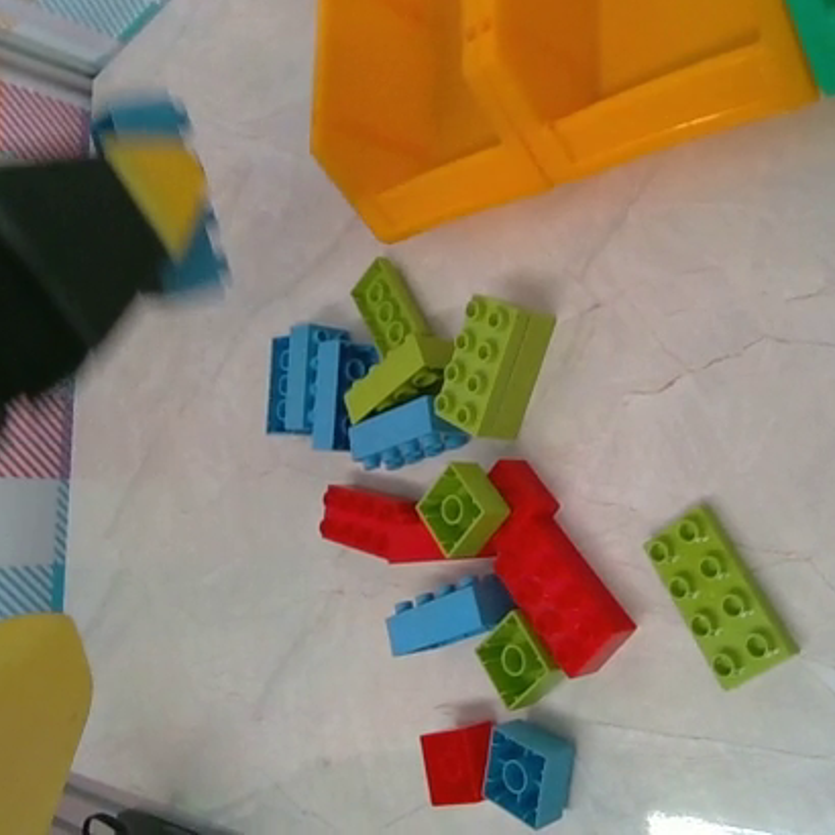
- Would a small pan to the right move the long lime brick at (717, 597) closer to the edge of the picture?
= no
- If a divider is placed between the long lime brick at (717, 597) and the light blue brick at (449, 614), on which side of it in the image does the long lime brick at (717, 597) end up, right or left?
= right
